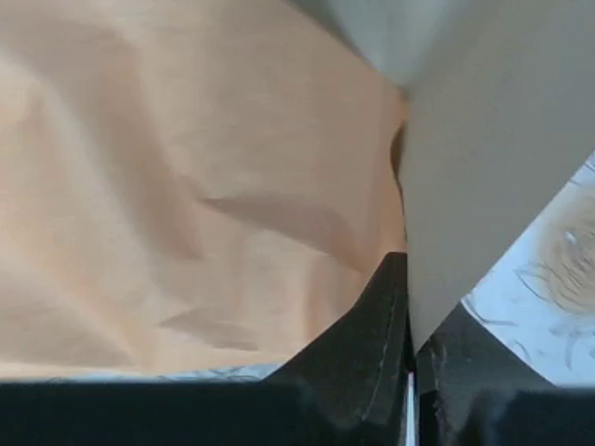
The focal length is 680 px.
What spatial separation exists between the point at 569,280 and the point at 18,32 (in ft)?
0.62

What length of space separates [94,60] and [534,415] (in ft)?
0.66

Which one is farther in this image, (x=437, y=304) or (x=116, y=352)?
(x=116, y=352)

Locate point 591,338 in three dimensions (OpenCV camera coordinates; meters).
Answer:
(0.102, 0.041, 0.225)

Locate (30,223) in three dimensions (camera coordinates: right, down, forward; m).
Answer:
(-0.081, 0.000, 0.226)

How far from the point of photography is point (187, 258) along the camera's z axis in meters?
0.23

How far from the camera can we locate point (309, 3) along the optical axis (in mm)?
214

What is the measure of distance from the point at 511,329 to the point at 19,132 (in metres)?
0.17

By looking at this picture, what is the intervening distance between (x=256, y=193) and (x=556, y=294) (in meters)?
0.11

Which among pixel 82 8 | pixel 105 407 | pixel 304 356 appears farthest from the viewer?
pixel 82 8

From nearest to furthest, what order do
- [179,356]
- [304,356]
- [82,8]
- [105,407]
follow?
[105,407] → [304,356] → [82,8] → [179,356]

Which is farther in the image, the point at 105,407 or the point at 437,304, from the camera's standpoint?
the point at 437,304

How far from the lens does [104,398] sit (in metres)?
0.04

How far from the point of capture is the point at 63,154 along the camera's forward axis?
0.22 metres

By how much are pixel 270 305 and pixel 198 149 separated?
5.6cm

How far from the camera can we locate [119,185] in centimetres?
22.3

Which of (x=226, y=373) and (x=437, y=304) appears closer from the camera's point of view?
(x=437, y=304)

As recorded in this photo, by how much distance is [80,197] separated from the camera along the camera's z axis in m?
0.22

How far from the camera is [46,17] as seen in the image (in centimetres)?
20.8

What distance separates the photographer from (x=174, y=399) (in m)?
0.04

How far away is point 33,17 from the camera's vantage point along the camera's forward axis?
0.21 meters

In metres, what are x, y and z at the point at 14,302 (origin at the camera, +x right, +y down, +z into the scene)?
(-0.085, 0.024, 0.226)

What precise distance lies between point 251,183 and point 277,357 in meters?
0.06
